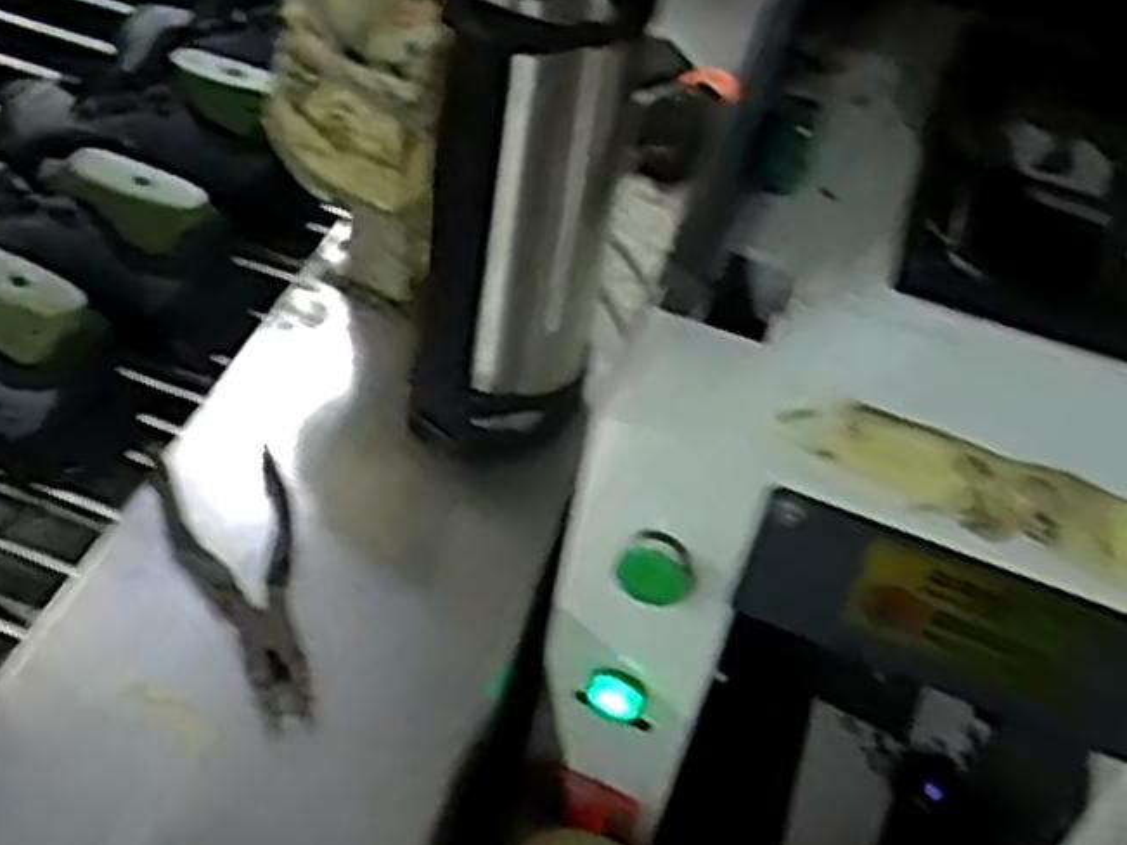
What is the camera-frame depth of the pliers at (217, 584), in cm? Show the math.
Edge pixels: (155, 454), (307, 718)
True size across the view ≈ 17.3 cm
Size in pixels = √((307 - 155)² + (718 - 454)²) = 305 px
Focal length ≈ 1280 px
Depth = focal length × true size / size in pixels = 1280 × 17.3 / 305 = 72.6 cm
